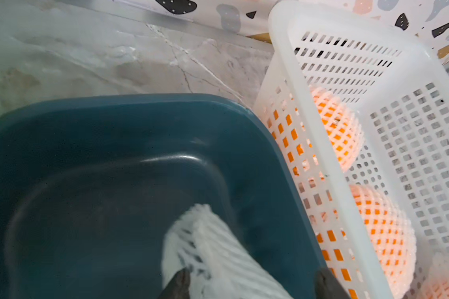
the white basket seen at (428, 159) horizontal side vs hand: right
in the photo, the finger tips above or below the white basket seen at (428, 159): below
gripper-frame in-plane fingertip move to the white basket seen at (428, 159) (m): 0.20 right, then 0.07 down
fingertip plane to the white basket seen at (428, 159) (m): 0.19
